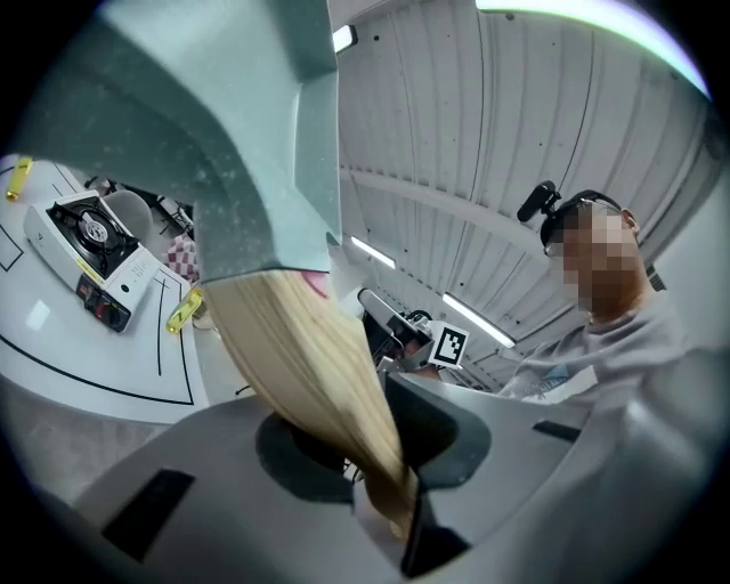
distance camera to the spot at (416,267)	3.26 m
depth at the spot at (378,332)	0.28 m
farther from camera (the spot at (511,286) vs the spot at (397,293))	the spot at (397,293)
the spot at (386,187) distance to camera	2.13 m
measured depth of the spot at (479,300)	2.45 m
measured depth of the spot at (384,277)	4.84 m
